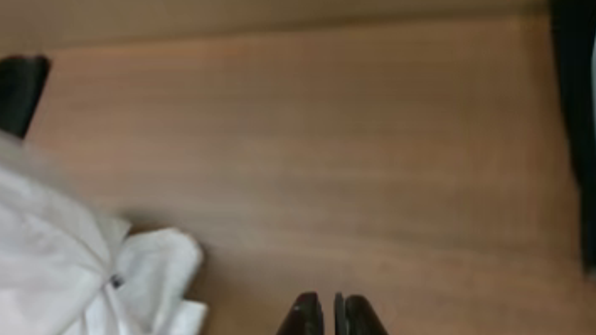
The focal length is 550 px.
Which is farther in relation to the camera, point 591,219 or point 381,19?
point 381,19

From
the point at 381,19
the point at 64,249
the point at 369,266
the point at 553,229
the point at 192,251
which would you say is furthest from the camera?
the point at 381,19

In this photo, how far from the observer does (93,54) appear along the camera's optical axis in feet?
2.380

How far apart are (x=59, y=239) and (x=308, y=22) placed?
1.131 ft

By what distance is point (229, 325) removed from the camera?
0.456 m

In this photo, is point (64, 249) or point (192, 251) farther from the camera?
point (192, 251)

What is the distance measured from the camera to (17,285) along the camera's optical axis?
1.107 ft

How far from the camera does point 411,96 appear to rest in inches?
19.36

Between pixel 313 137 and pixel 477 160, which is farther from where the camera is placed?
pixel 313 137

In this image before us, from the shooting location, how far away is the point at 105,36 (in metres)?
0.706

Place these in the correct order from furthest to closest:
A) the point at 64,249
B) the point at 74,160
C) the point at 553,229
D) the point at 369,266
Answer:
the point at 74,160 → the point at 369,266 → the point at 553,229 → the point at 64,249

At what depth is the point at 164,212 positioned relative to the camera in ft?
1.779

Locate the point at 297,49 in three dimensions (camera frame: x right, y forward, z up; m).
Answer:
(0.000, 0.581, 0.127)

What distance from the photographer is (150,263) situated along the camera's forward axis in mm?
489

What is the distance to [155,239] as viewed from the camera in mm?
505

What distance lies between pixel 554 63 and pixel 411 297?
0.765ft

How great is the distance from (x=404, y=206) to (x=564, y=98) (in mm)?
152

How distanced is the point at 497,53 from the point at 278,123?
0.218 metres

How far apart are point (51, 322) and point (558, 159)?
1.203 ft

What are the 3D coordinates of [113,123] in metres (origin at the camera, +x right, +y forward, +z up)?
(-0.209, 0.640, 0.051)

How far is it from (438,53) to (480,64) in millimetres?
44

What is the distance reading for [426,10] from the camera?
0.519 metres

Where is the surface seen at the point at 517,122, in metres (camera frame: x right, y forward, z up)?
(0.182, 0.436, 0.037)
